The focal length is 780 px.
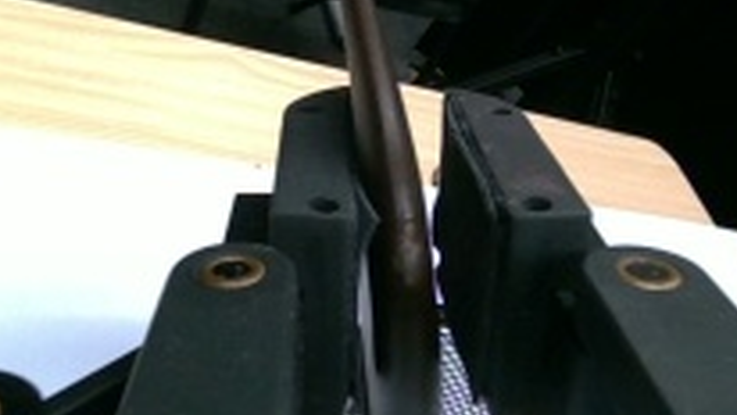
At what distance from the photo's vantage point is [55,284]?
261mm

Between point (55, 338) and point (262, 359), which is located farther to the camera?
point (55, 338)

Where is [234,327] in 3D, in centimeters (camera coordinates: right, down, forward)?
(-1.2, 1.0, 6.7)

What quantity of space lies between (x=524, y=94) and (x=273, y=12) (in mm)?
531

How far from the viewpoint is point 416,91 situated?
49.7cm

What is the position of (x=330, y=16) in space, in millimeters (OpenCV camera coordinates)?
(-80, -400, 1592)

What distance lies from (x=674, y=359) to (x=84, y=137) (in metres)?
0.280

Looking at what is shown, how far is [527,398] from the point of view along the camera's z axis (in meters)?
0.090

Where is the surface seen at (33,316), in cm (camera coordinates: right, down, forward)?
(-10.9, 3.5, 25.1)

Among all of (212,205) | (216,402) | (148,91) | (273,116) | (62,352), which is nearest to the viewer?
(216,402)

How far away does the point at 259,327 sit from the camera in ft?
0.219

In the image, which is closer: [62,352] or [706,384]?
[706,384]

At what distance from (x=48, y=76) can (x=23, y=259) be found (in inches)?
4.17

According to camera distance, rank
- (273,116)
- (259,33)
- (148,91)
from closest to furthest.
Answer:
(148,91) → (273,116) → (259,33)

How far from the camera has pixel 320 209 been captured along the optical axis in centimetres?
8.6

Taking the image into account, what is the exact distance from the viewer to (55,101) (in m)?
0.325

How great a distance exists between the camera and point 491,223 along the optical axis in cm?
8.4

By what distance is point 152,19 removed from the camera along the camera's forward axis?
1.341 m

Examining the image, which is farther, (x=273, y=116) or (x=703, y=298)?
(x=273, y=116)

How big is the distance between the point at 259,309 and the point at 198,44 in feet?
1.165

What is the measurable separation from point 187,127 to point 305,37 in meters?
1.238

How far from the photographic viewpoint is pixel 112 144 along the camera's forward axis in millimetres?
309

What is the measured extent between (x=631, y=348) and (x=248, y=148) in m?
0.320
